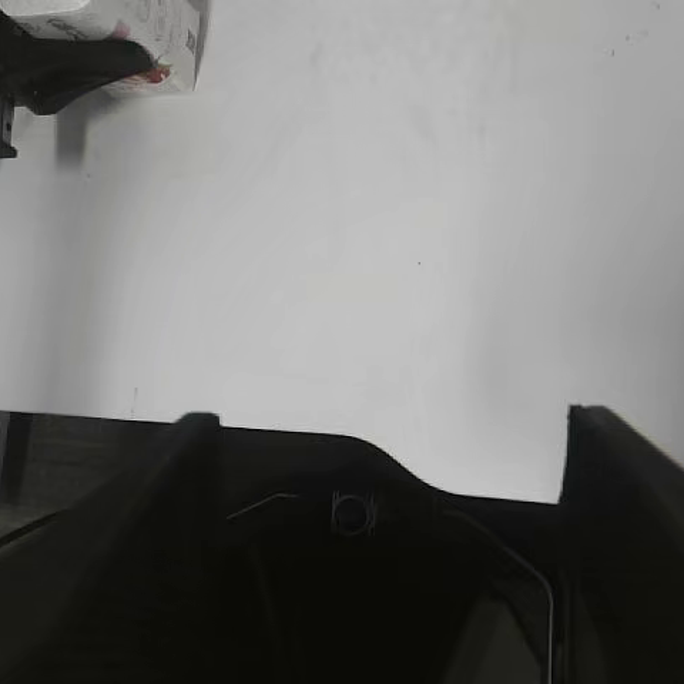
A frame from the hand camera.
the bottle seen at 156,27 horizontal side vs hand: left
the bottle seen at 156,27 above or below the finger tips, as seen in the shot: above
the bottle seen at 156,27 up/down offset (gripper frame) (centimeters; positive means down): -5.9
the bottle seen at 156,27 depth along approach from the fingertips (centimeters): 28.8
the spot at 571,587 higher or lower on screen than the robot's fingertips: lower
